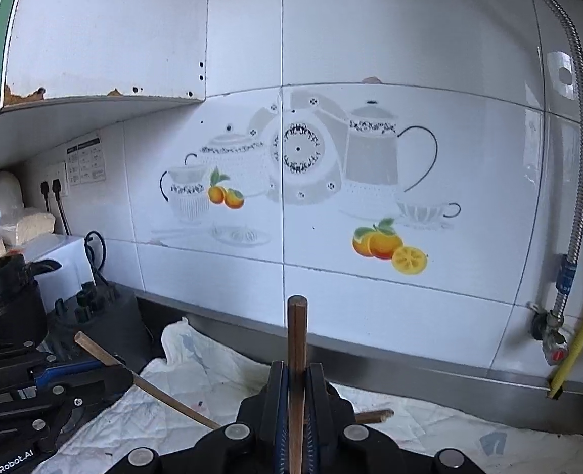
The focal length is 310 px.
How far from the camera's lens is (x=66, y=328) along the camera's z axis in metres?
0.391

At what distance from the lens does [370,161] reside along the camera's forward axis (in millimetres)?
359

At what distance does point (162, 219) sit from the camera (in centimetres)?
51.9

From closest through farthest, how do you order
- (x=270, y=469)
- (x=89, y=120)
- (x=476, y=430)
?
(x=270, y=469), (x=476, y=430), (x=89, y=120)

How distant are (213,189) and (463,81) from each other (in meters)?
0.374

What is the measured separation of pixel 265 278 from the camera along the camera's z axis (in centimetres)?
46.6

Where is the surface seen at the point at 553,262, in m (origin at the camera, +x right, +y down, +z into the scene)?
(0.327, 0.015, 0.286)

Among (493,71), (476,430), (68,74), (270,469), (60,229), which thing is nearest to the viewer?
(270,469)

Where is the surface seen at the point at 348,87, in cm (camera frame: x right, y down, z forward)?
(6.7, -18.4, 34.3)

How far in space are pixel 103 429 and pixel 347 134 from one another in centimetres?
55.9

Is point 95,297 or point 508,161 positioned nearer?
point 508,161

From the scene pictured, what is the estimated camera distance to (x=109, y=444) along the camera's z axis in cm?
33.2

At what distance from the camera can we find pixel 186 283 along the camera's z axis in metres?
0.539

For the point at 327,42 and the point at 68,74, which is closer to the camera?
the point at 68,74

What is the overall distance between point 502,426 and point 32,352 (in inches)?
21.72

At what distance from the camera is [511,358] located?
1.100ft

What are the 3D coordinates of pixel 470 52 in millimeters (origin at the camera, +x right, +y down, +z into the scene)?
(202, -225, 271)

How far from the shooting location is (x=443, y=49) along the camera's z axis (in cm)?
28.3

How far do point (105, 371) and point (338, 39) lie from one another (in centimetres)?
40.5

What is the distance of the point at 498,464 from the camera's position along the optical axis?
277 millimetres

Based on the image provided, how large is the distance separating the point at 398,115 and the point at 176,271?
0.446 m

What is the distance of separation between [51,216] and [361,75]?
2.462 ft

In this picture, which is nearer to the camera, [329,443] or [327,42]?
[329,443]
